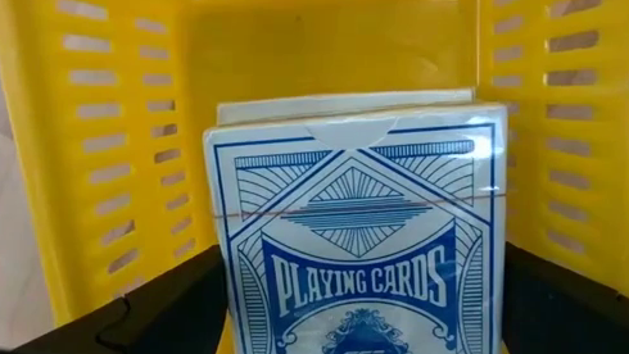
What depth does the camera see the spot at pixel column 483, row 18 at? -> 0.115 metres
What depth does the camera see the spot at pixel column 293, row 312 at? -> 0.093 metres
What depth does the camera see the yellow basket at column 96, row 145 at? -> 0.091 metres
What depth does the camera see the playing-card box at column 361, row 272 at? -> 0.090 metres
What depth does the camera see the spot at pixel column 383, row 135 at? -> 0.083 metres
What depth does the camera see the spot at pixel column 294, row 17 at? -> 0.119 metres
